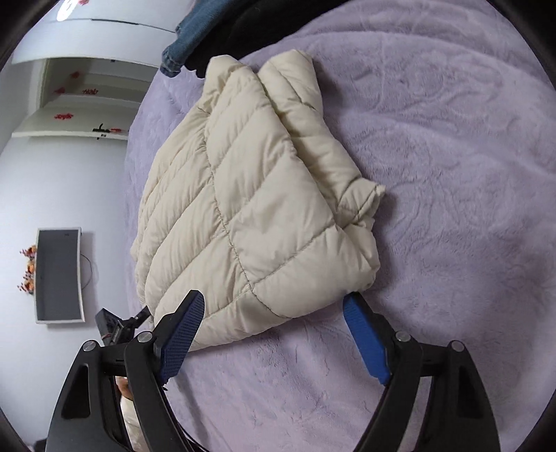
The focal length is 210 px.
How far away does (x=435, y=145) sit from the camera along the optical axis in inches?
3.21

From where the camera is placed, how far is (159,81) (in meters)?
0.695

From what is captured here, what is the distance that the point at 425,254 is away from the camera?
90 mm

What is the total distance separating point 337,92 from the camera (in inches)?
4.85

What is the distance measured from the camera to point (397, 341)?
0.213 ft

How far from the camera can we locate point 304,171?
108 millimetres

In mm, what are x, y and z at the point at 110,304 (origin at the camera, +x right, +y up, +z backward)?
(-1178, -484, -1173)

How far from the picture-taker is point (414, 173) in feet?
0.305

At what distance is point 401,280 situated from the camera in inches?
3.92

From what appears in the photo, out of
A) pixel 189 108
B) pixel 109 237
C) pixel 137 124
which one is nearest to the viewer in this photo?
pixel 189 108

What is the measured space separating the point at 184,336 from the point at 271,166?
101mm

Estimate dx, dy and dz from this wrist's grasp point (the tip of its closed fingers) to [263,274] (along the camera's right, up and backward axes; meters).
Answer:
(-0.006, 0.014, 0.003)

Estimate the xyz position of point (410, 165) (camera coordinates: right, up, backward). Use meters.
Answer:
(0.076, 0.039, -0.094)

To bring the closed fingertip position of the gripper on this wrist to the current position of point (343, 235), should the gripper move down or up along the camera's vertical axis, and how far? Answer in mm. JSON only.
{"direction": "up", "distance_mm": 37}

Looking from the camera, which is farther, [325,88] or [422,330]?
[325,88]

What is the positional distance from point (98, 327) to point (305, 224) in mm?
454

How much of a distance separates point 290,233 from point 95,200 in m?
2.039

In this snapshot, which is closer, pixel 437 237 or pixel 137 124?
pixel 437 237

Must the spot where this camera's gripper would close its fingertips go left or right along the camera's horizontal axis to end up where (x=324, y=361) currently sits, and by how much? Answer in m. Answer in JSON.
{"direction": "right", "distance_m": 0.035}

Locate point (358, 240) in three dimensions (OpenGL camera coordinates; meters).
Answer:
(0.044, -0.002, -0.103)

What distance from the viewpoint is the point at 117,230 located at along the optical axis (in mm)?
1460

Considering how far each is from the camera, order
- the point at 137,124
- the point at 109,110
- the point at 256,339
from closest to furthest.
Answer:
the point at 256,339 < the point at 137,124 < the point at 109,110

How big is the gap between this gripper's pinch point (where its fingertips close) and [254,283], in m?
0.015

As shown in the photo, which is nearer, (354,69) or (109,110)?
(354,69)

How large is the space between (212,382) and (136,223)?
0.628m

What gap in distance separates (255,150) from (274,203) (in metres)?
0.037
